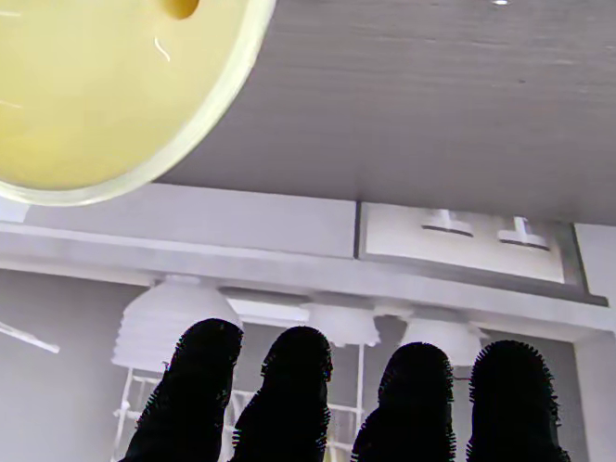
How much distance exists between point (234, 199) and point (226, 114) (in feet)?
0.537

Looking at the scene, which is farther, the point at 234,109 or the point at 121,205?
the point at 121,205

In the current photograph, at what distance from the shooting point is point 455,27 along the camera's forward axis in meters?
0.216

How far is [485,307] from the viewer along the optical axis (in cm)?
45.5

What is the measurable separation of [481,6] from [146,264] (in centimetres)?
35.0

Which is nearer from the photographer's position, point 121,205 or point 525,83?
point 525,83

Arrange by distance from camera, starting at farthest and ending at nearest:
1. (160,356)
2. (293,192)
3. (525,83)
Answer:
1. (293,192)
2. (160,356)
3. (525,83)

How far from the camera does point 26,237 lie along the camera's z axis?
18.00 inches

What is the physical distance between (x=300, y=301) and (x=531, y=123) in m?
0.232

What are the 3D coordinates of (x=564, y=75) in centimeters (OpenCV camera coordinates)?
(11.6, -7.2, 24.6)

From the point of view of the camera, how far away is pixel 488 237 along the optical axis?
484mm

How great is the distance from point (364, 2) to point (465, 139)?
0.146 meters

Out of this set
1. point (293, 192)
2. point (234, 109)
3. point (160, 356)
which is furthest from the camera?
point (293, 192)

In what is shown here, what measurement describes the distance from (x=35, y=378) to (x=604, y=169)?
45.9 centimetres

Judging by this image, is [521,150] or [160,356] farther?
[160,356]

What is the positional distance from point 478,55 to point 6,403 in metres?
0.432

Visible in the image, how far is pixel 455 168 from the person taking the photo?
37.9 centimetres

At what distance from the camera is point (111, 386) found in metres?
0.413

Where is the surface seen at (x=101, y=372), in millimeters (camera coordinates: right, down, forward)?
(-176, 120, 417)

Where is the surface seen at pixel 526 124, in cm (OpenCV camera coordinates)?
(12.1, -6.0, 29.9)

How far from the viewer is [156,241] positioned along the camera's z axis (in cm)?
46.1

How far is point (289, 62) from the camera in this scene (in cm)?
25.3

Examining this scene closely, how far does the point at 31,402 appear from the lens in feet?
1.329
